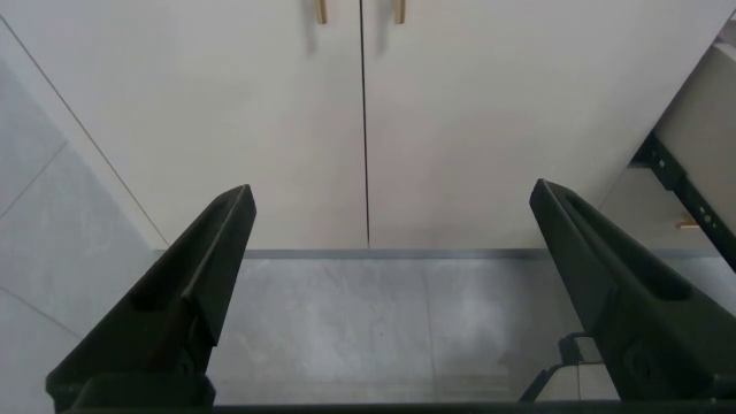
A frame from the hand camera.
Which one's nearer, pixel 332,384 or pixel 533,108?
pixel 533,108
Which one's nearer, pixel 488,368 or the cabinet doors at 368,115?
cabinet doors at 368,115
Which one's nearer, pixel 516,220 or pixel 314,83?
pixel 314,83
How much distance separates the camera from pixel 391,234? [inches]
26.9
